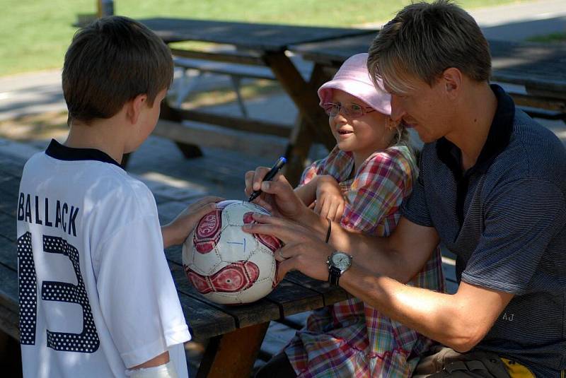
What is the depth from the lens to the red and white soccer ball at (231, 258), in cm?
228.7
